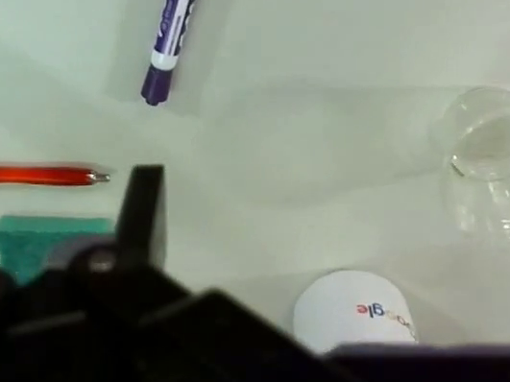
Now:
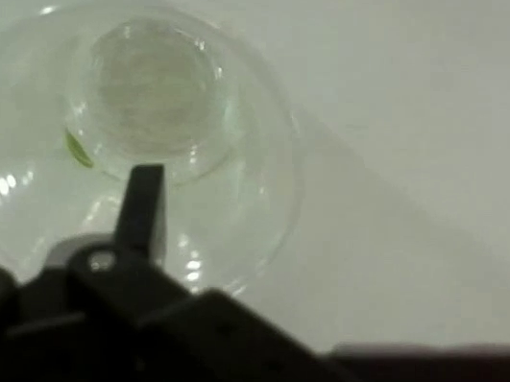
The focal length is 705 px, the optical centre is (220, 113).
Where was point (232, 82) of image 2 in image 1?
out of view
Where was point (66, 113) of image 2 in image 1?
[438, 151]
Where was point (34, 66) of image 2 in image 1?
[420, 131]
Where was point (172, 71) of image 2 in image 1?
[496, 119]
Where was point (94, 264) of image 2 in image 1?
on the gripper
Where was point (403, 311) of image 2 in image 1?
out of view
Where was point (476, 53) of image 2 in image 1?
out of view
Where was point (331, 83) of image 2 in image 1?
out of view
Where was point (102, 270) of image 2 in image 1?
on the gripper
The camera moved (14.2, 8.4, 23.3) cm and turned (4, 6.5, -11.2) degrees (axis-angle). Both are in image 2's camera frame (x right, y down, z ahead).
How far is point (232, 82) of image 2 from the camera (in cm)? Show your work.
Same point in image 1: out of view, so can't triangulate
Estimated depth ≈ 26.0 cm
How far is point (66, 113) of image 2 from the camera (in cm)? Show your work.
Same point in image 1: (438, 151)
Lens distortion: small
With the camera's turn undone = (438, 151) rotated by (-4, -6.5, 11.2) degrees = (339, 232)
Shift in x = 339 − 66 = 273 px
Pixels from centre = 339 − 220 = 119 px
Depth = (focal length × move right − pixels from centre × move ahead) / shift = (705 × 14.2 − 119 × 23.3) / 273 = (10011 − 2772.7) / 273 = 7238.3 / 273 = 26.5 cm
